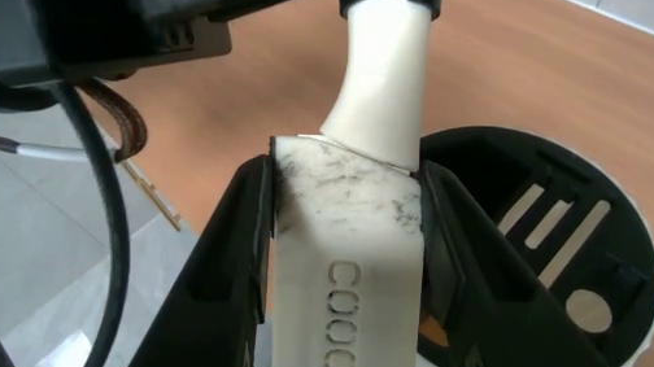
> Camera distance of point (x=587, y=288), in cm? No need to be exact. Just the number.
20
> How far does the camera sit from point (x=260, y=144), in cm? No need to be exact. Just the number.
52
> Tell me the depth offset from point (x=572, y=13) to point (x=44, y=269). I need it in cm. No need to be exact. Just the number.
52
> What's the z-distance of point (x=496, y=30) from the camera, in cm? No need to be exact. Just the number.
61
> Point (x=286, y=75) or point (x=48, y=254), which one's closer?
point (x=286, y=75)
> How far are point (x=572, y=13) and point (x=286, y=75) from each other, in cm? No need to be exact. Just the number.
42
